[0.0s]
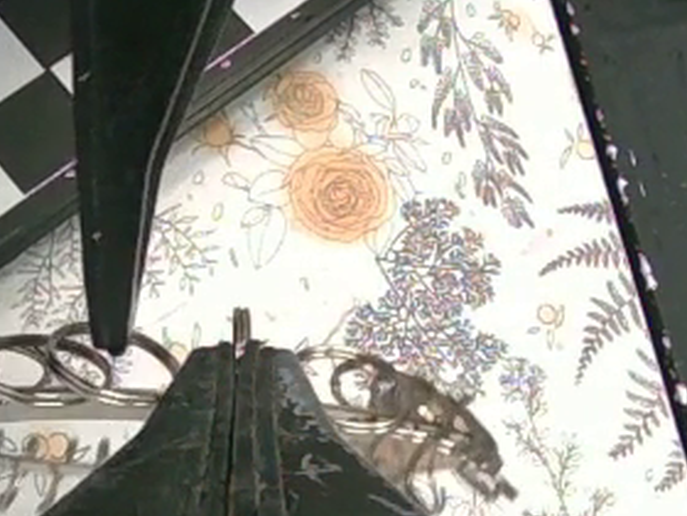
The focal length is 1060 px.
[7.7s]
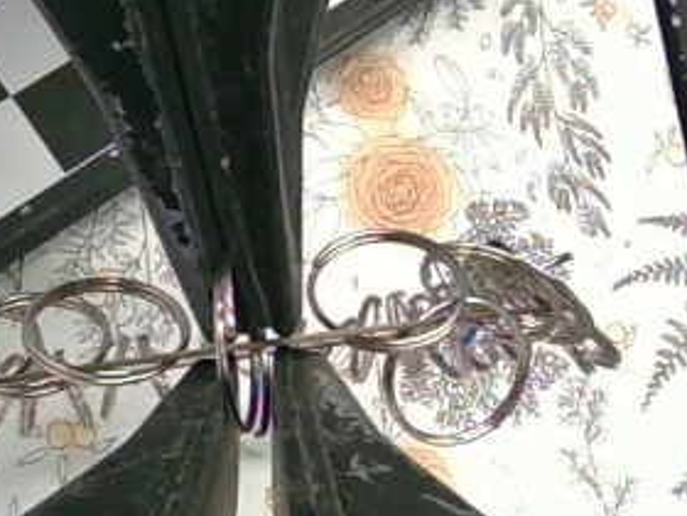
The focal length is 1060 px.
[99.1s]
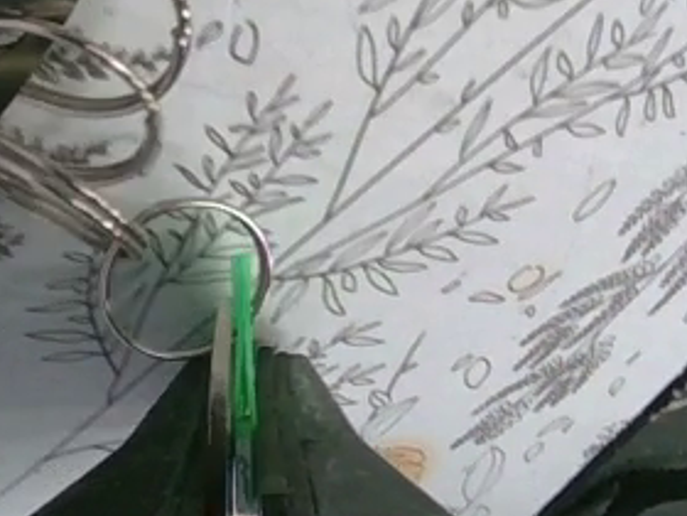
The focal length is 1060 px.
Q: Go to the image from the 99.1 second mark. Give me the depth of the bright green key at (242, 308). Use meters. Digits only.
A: 0.132
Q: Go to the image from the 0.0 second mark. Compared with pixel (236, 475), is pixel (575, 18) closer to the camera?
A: No
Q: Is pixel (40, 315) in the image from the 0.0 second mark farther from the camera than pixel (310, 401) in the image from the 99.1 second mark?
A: Yes
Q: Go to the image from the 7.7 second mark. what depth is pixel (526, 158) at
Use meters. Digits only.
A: 0.392
